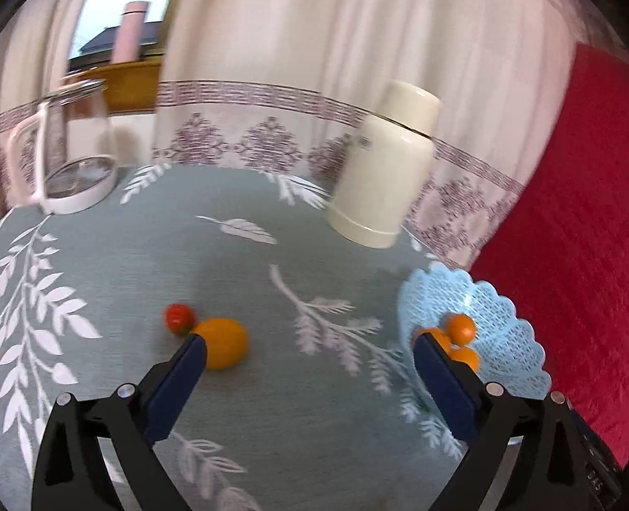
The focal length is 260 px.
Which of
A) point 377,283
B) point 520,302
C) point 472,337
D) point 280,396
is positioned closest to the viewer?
point 280,396

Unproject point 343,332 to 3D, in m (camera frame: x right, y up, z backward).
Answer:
(0.028, -0.073, -0.237)

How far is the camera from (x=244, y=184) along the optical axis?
1.384 feet

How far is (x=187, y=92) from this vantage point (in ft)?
1.214

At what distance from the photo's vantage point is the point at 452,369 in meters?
0.078

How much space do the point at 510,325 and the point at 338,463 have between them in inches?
10.55

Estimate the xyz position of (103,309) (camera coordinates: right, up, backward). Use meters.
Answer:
(-0.191, -0.047, -0.171)

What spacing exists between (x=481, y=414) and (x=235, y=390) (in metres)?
0.163

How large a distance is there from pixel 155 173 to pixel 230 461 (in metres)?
0.447

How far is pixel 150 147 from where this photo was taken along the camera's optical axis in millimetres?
409

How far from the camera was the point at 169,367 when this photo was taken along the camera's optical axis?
0.249ft

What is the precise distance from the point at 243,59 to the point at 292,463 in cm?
58.9

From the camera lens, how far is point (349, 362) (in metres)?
0.211

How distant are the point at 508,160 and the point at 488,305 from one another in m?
0.728

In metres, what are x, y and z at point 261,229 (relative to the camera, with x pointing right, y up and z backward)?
(-0.069, 0.034, -0.332)

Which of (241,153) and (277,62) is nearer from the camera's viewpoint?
(277,62)

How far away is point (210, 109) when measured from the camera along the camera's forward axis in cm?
42.7

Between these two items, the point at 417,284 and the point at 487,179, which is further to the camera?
the point at 487,179

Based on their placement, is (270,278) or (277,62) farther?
(277,62)

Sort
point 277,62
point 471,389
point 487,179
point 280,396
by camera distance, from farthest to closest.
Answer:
point 487,179 > point 277,62 > point 280,396 > point 471,389

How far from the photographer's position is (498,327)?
0.262 metres

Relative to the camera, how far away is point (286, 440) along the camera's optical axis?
144mm

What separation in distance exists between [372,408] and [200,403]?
13.5 centimetres
